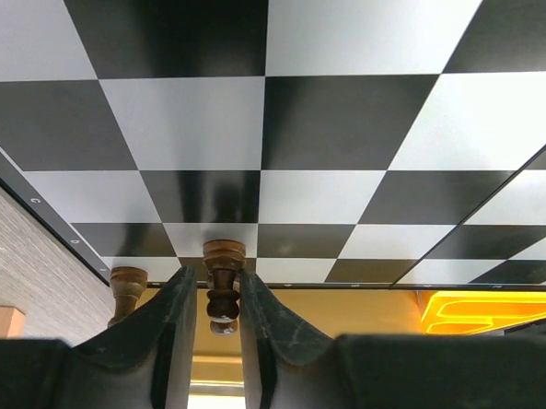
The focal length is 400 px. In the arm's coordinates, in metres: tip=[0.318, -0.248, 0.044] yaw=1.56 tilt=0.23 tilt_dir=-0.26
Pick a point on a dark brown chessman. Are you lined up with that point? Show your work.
Dark brown chessman: at (224, 252)
Spot straight below the gripper: (214, 271)
Offset right in the picture ≈ 0.003 m
Offset up in the picture ≈ 0.008 m
Picture right, in the arm's axes = (cos(yaw), sin(yaw)) = (cos(1.56), sin(1.56)) = (0.011, 1.000)
Picture up, in the arm's axes = (-sin(yaw), cos(yaw)) = (-1.000, 0.011)
Move = offset right × picture right + offset up × picture up = 0.003 × (0.011, 1.000) + 0.008 × (-1.000, 0.011) = (-0.008, 0.003) m
New position = tip + move = (0.318, -0.248) + (-0.008, 0.003) = (0.310, -0.245) m
Distance to move = √((-0.008)² + 0.003²) = 0.009 m
Lined up (within 0.02 m)? 0.009 < 0.02, so yes
